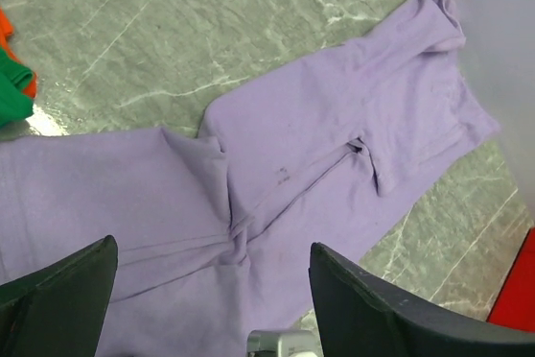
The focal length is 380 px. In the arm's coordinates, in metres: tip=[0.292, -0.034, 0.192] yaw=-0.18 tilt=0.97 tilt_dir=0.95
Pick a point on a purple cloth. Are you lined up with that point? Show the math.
Purple cloth: pixel (320, 152)
Going straight down, the gripper lands at: (103, 217)
Error right in the picture: about 0.231 m
Error up in the picture: about 0.066 m
Picture right, in the arm's axes = (cos(yaw), sin(yaw)) = (cos(-0.18), sin(-0.18)) = (0.984, -0.179)
Picture up, in the arm's axes = (-sin(yaw), cos(yaw)) = (0.179, 0.984)
Move = error right * picture right + error up * picture up = 0.231 * (0.984, -0.179) + 0.066 * (0.179, 0.984) = (0.239, 0.024) m
New position = tip + move = (0.292, -0.034) + (0.239, 0.024) = (0.531, -0.010) m
Distance to move = sqrt(0.239^2 + 0.024^2) = 0.240 m
Lined up (within 0.02 m)? 0.240 >= 0.02, so no
